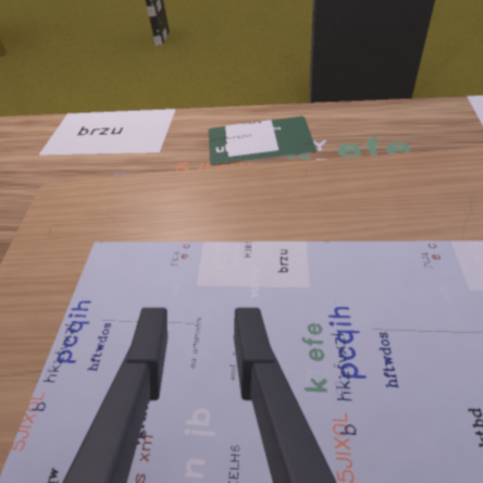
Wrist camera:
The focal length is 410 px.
Operator: Please report the distance between the fingertips and the card @ column 260, row 140. In cm, please. Tell me briefly.
Robot: The gap between the jaw tips and the card @ column 260, row 140 is about 21.7 centimeters.
Operator: In 3D, how far are the fingertips from the sheet of paper @ column 346, row 344 (cm)? Tell me briefly.
Robot: The separation between the fingertips and the sheet of paper @ column 346, row 344 measures 9.1 centimeters.
Operator: Align with point column 444, row 310: left or right? Tell me briefly.
Robot: With the gripper as reference, point column 444, row 310 sits to the right.
Operator: Would a 6 centimeters advance of the TCP along its approach vector fall short of point column 444, row 310? Reply YES or NO.
Robot: NO
